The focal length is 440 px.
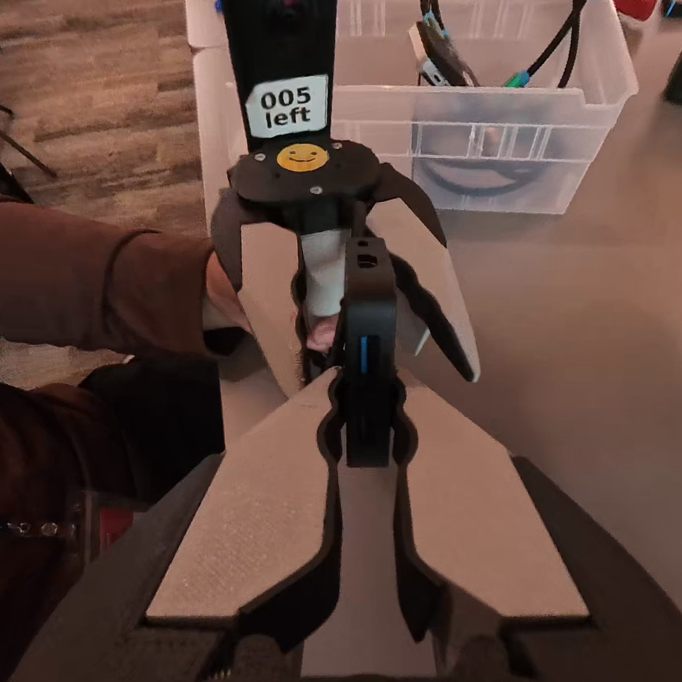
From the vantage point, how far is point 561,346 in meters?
0.308

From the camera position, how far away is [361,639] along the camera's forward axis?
0.677 feet

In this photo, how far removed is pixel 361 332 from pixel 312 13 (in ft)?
0.502

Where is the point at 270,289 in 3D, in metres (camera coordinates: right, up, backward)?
(-0.027, 0.018, -0.185)

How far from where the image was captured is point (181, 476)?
45.3cm

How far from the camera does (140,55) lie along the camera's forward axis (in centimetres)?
245.4

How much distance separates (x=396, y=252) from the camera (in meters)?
0.199

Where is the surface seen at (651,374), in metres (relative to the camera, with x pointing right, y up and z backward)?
(0.214, -0.025, -0.286)

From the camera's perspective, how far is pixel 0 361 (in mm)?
1344

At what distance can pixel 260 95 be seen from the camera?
22.3 cm

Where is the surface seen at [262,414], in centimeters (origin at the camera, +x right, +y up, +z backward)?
(-5.2, -5.3, -29.9)

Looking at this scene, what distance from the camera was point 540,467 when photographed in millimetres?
254

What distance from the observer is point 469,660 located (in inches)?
1.99

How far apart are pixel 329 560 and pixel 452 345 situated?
117 millimetres
